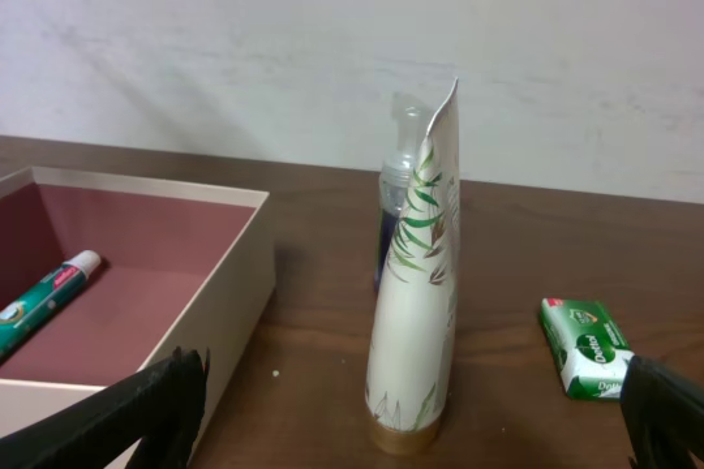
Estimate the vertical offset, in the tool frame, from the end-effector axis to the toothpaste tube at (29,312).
10.1 cm down
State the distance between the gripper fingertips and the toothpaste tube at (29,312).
33.5 cm
